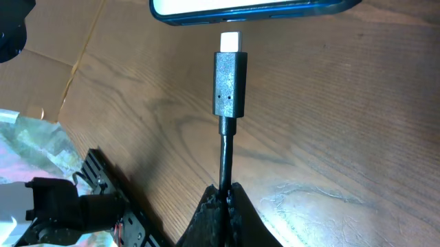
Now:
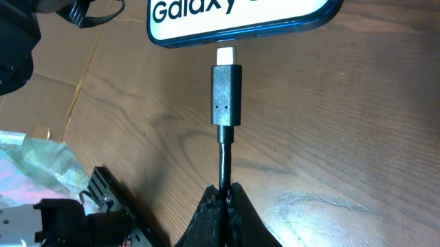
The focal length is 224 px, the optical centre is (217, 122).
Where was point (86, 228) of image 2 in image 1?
[78, 209]
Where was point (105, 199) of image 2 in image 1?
[99, 181]
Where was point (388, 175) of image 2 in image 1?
[387, 169]
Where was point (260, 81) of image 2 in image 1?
[262, 69]
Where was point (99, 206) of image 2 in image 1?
[92, 188]
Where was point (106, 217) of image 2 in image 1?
[99, 199]
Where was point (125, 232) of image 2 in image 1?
[118, 215]
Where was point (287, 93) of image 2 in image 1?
[289, 83]
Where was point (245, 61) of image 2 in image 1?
[249, 47]
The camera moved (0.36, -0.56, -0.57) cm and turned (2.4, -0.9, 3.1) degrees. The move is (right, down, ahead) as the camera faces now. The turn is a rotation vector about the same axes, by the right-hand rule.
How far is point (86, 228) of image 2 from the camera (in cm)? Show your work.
In image 1: (78, 209)
Lens distortion: small
Corrected for the turn = (78, 209) rotated by (-2.4, 0.9, -3.1) degrees = (86, 227)
Parallax in y = 227 − 228 = -1 px, too small to triangulate
Estimated depth ≈ 33.3 cm
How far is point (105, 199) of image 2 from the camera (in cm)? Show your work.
In image 1: (99, 181)
Lens distortion: small
Corrected for the turn = (99, 181) rotated by (-2.4, 0.9, -3.1) degrees = (106, 197)
Parallax in y = 197 − 199 = -2 px, too small to triangulate
Estimated depth ≈ 46.2 cm
